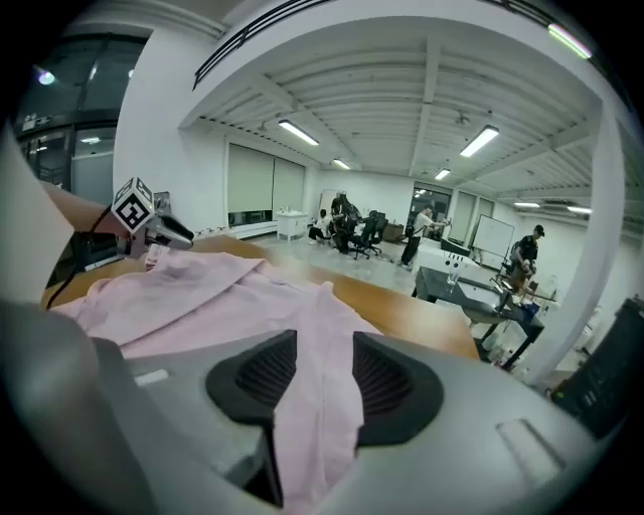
In the real scene, the point at (321, 136) and the point at (206, 324) are separated by 426 cm, point to point.
In camera coordinates, the point at (278, 182) has a depth of 476 cm.
From where the picture was taken, the point at (255, 142) is about 329 cm away.
The camera sees the point at (312, 164) at a depth of 565 cm.
The estimated depth of the point at (306, 236) from the camera is 498 cm.
Of the point at (321, 136) and the point at (218, 332), the one in front from the camera's view is the point at (218, 332).
The range from the camera to the point at (206, 324) is 20 cm.
